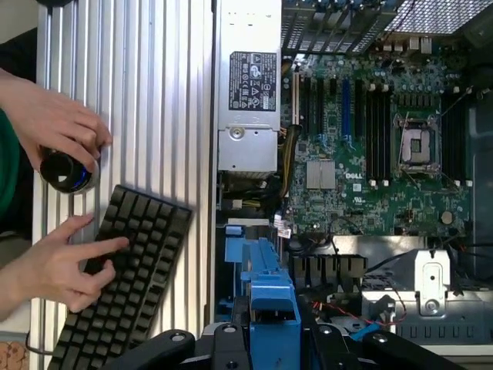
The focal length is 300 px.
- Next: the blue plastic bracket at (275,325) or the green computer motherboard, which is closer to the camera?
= blue plastic bracket
